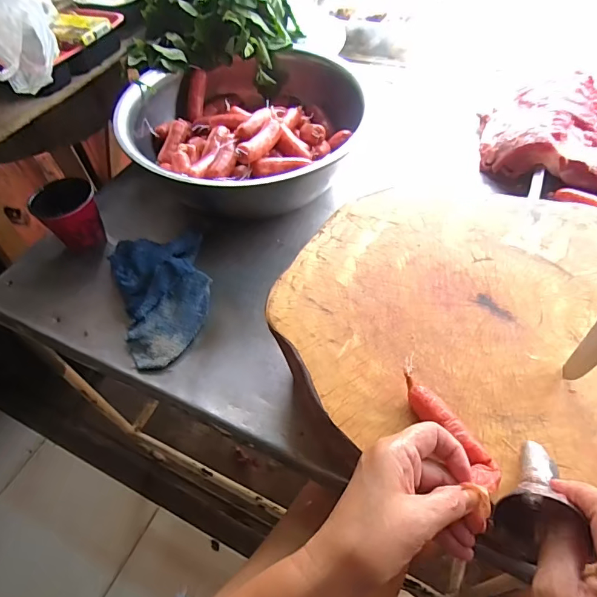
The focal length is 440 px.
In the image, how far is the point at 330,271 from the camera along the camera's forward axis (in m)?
0.480

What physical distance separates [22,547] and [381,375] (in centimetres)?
116.6

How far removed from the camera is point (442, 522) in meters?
0.272

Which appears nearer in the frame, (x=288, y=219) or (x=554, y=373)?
(x=554, y=373)

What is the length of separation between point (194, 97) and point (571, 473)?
28.71 inches

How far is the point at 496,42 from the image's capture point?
932 mm

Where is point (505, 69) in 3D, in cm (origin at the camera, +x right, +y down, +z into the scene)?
(41.7, -46.2, 88.1)

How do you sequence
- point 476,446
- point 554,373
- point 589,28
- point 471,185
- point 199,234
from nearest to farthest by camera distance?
point 476,446 < point 554,373 < point 199,234 < point 471,185 < point 589,28

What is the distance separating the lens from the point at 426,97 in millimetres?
828

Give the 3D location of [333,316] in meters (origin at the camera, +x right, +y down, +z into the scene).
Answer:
(0.035, 0.019, 0.444)

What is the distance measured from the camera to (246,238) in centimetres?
65.5

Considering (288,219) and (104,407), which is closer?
(288,219)

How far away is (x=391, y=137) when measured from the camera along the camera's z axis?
0.781 metres

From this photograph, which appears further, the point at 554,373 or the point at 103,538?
the point at 103,538

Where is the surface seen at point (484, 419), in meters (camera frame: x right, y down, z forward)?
(0.158, 0.103, 0.372)

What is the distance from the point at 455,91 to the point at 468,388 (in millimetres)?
668

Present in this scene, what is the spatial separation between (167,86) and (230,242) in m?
0.296

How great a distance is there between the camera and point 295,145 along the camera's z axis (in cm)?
60.8

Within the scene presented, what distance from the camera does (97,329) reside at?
57.7 cm

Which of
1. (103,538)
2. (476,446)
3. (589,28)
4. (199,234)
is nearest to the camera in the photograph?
(476,446)

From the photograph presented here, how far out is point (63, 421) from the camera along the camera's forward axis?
119.1cm

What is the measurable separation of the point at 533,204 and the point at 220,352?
0.420 metres

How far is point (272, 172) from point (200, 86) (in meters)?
0.279
